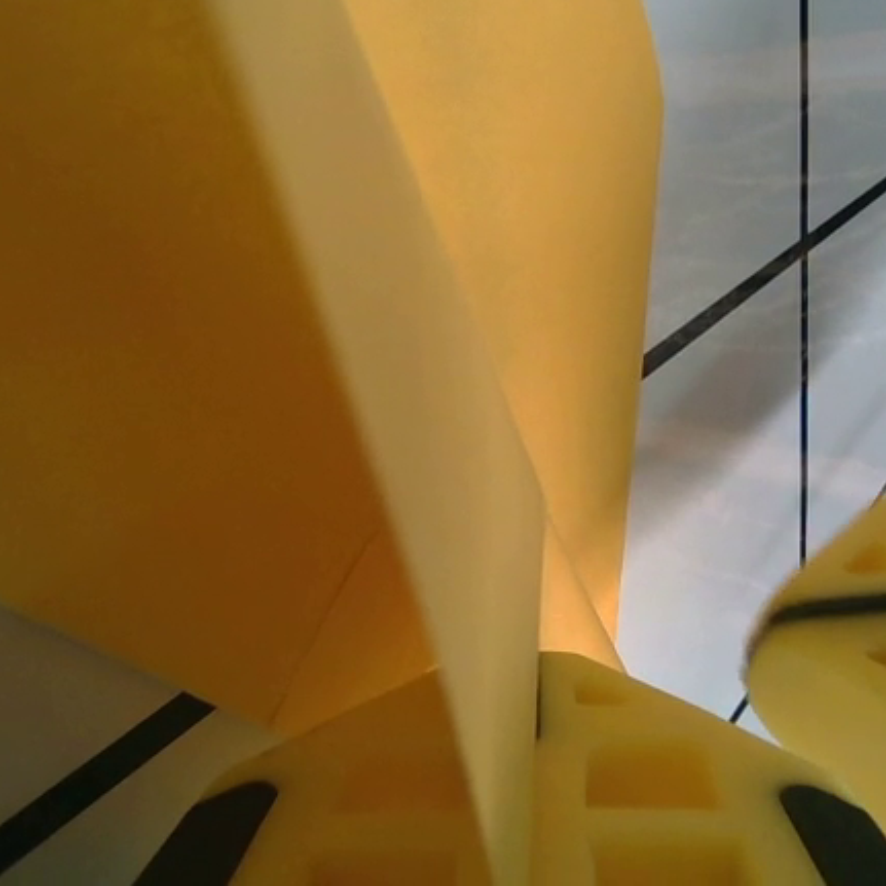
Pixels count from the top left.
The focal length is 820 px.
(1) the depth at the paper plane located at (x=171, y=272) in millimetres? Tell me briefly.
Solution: I'd estimate 61 mm.
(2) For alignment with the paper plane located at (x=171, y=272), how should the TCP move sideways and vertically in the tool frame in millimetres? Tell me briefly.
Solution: That's 27 mm to the left and 53 mm up.
